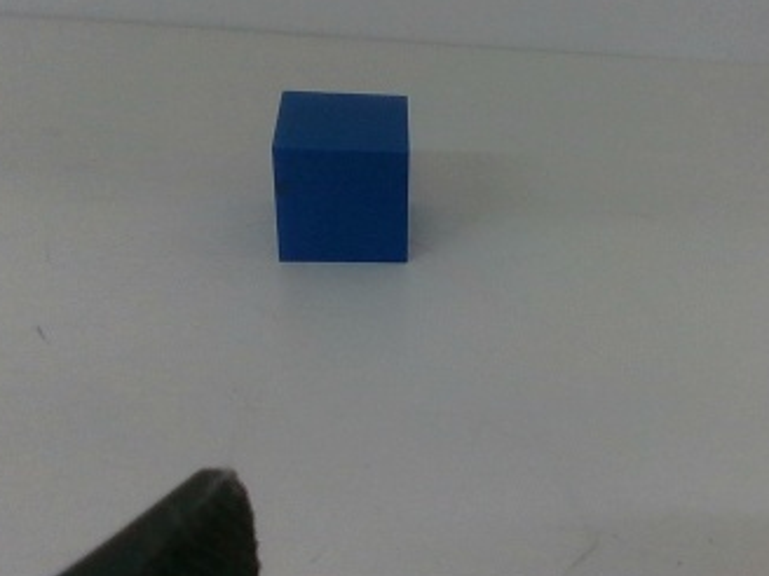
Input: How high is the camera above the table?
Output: 22.8 cm
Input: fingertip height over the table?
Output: 13.9 cm
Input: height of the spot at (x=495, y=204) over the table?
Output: 0.0 cm
